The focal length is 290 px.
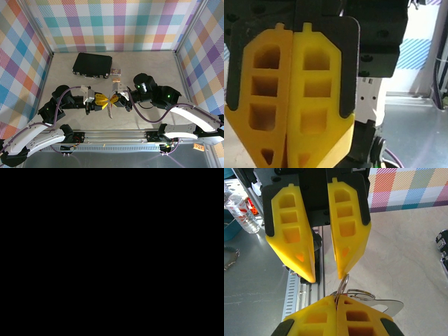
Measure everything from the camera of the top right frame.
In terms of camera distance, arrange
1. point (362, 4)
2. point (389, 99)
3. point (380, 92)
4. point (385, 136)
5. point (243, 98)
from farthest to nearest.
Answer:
point (389, 99) → point (385, 136) → point (380, 92) → point (362, 4) → point (243, 98)

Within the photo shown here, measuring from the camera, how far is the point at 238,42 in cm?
11.4

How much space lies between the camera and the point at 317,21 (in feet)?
0.383

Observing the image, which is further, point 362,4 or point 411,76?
point 411,76

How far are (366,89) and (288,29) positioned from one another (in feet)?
1.180

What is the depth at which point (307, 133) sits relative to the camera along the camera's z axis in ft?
0.356

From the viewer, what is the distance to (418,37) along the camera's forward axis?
2.530 ft

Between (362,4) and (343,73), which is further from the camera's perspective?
(362,4)

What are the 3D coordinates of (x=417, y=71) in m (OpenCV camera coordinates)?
(0.214, -0.035, 0.821)

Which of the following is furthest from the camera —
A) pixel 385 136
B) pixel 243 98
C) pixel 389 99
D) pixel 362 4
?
pixel 389 99

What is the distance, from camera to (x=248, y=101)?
0.357 ft

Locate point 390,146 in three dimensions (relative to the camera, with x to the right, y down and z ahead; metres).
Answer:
(0.117, 0.137, 0.666)

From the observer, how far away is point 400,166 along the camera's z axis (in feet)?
1.975

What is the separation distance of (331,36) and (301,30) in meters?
0.012

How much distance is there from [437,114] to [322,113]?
0.724m

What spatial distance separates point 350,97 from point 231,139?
579 mm

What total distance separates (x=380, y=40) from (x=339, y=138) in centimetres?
6.8

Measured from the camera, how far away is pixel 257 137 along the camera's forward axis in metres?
0.106

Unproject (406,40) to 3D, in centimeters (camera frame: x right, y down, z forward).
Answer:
(17.6, -11.0, 77.3)

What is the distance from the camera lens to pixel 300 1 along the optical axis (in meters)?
0.119

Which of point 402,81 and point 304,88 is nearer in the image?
point 304,88

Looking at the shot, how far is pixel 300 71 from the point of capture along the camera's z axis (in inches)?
4.41
